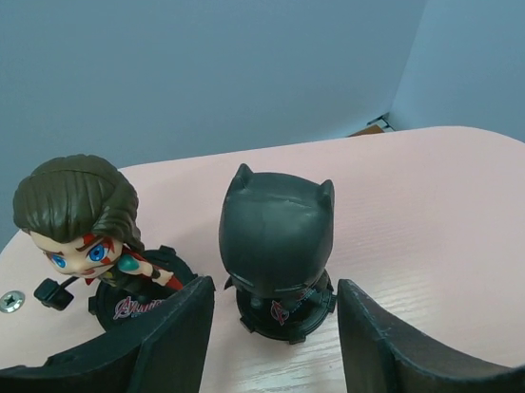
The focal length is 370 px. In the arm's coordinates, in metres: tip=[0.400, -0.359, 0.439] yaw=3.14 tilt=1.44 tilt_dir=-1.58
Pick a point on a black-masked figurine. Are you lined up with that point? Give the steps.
Black-masked figurine: at (276, 240)
Going straight down, the gripper lands at: (274, 285)
Offset right in the picture ≈ 0.000 m
Offset up in the picture ≈ 0.001 m
Picture right, in the arm's axes = (cos(yaw), sin(yaw)) = (cos(3.14), sin(3.14)) = (-1.000, 0.002)
Picture up, in the arm's axes = (-sin(yaw), cos(yaw)) = (-0.002, -1.000)
Move = offset right × picture right + offset up × picture up = 0.000 × (-1.000, 0.002) + 0.001 × (-0.002, -1.000) = (0.000, -0.001) m
Target = tip + move = (0.400, -0.359) + (0.000, -0.001) = (0.400, -0.360) m
Distance to move = √(0.000² + (-0.001)²) = 0.001 m
Lined up (within 0.02 m)? 0.001 < 0.02, so yes
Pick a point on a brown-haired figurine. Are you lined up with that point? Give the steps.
Brown-haired figurine: at (81, 221)
Going straight down, the gripper lands at: (274, 285)
Offset right in the picture ≈ -0.068 m
Offset up in the picture ≈ 0.011 m
Picture right, in the arm's axes = (cos(yaw), sin(yaw)) = (cos(3.14), sin(3.14)) = (-1.000, 0.002)
Picture up, in the arm's axes = (-sin(yaw), cos(yaw)) = (-0.002, -1.000)
Move = offset right × picture right + offset up × picture up = -0.068 × (-1.000, 0.002) + 0.011 × (-0.002, -1.000) = (0.068, -0.011) m
Target = tip + move = (0.400, -0.359) + (0.068, -0.011) = (0.468, -0.370) m
Distance to move = √(0.068² + (-0.011)²) = 0.069 m
Lined up (within 0.02 m)? 0.069 ≥ 0.02, so no
